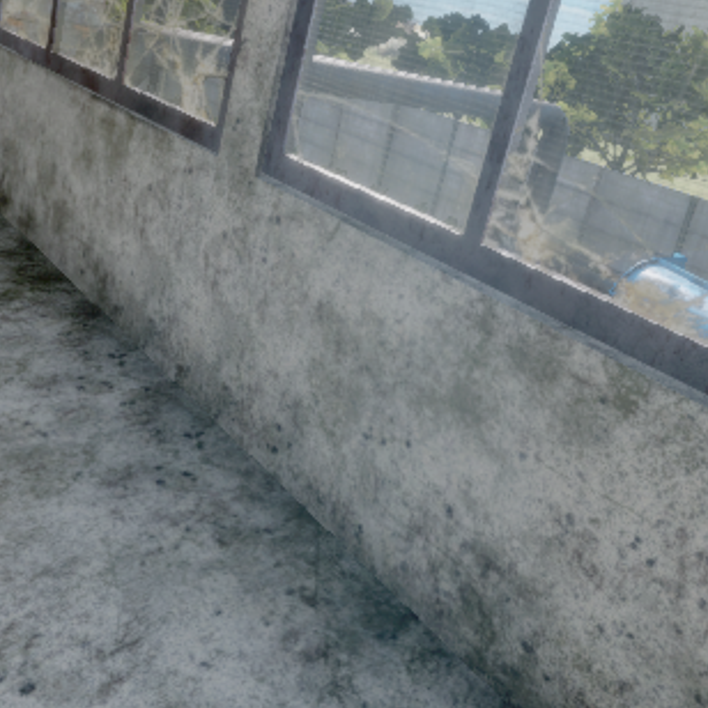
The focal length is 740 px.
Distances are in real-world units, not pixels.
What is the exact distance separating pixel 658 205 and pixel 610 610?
70.7 feet

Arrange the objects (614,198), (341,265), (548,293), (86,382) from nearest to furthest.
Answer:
(548,293), (341,265), (86,382), (614,198)

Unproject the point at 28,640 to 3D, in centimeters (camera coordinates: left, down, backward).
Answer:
(65, 55, -157)

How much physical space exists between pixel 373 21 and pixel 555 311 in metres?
34.5

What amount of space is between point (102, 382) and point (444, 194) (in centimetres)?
2488

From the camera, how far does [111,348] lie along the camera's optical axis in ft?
8.79

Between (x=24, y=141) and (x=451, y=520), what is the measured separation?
9.02ft

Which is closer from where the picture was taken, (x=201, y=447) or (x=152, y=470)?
(x=152, y=470)

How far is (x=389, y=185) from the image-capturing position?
92.1ft

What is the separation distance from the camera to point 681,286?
1482 centimetres

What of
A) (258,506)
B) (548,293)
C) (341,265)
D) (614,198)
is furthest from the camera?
(614,198)

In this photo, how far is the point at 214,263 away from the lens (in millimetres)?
2334

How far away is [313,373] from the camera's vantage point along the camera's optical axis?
81.1 inches

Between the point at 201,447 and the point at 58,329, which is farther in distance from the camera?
the point at 58,329

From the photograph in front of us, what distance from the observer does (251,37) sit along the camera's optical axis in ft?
6.77

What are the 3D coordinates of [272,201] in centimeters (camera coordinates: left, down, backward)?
(24, -45, -209)

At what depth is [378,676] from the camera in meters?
1.73

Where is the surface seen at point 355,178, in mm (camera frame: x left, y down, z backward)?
(-32, -7237, -29283)

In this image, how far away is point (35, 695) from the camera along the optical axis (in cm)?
148

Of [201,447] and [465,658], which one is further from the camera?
[201,447]

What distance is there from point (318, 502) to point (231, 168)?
1.01m

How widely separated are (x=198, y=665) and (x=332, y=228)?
3.37ft

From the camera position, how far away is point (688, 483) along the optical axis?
139cm
